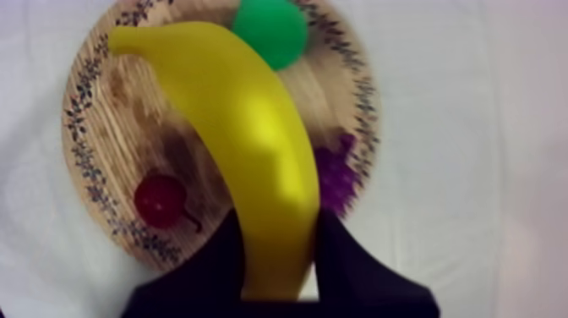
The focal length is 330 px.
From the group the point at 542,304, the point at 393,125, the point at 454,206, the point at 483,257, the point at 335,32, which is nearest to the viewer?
the point at 335,32

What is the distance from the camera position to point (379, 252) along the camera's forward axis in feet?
1.178

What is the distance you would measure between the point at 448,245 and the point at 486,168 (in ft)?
0.381

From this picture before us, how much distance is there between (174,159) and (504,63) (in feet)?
1.423

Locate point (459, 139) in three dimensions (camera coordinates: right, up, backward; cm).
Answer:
(20.5, 2.5, -36.9)

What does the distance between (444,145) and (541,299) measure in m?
0.481

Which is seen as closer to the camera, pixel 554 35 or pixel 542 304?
pixel 554 35

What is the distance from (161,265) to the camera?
286 mm

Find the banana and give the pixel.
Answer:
(245, 126)

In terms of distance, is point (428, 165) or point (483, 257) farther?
point (483, 257)

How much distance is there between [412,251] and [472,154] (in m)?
0.147

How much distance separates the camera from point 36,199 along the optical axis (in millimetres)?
251

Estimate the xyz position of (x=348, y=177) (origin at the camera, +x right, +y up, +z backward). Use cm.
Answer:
(4.7, -1.4, -27.7)

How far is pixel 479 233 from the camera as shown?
40.4cm

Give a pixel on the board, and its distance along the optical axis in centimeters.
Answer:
(110,126), 26.2 centimeters

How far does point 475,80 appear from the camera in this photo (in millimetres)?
364

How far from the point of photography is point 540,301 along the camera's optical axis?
498 millimetres

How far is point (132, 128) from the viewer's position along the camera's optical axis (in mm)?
270

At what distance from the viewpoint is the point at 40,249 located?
25.6 cm
